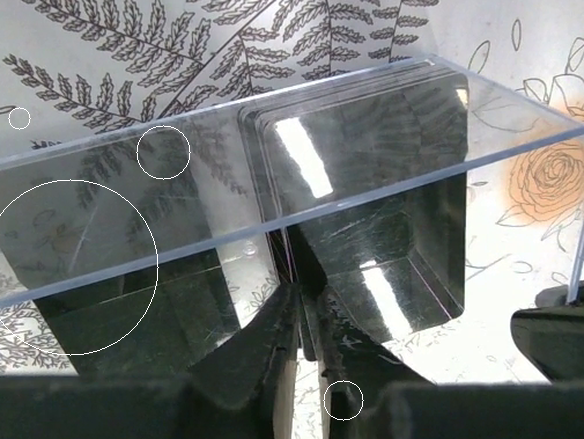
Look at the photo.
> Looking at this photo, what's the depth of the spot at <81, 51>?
About 0.119 m.
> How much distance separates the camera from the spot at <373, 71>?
About 0.137 m.
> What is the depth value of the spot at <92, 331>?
About 0.161 m.
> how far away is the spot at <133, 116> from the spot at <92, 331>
About 0.074 m.
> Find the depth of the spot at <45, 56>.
About 0.118 m.
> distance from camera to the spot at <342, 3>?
About 0.127 m.
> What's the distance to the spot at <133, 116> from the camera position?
About 0.129 m.
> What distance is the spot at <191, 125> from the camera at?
About 0.130 m.
